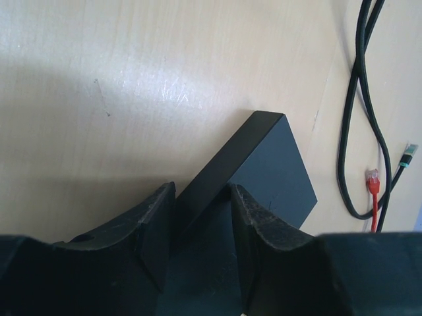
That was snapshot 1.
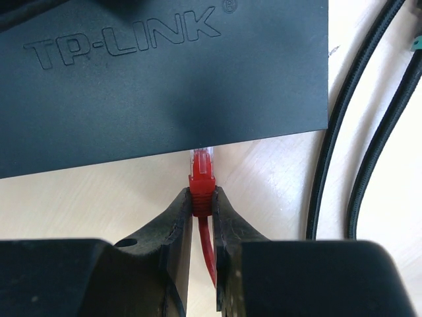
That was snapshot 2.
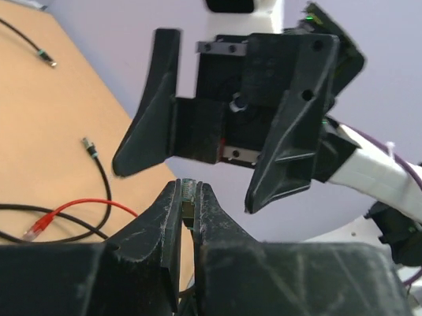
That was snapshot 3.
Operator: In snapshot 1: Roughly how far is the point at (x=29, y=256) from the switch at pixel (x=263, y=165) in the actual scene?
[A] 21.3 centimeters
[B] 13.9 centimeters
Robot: B
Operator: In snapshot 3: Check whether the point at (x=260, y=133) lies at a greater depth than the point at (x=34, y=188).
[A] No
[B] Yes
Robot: A
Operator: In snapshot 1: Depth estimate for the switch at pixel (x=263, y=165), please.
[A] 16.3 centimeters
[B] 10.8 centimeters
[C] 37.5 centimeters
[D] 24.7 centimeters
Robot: A
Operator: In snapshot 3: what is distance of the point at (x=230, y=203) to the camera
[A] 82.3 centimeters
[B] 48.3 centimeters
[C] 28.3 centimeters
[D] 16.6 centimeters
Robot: A
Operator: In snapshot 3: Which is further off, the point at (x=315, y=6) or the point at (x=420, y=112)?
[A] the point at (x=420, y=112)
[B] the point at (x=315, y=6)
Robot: A
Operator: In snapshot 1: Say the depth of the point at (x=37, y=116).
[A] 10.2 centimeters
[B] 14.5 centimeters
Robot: A
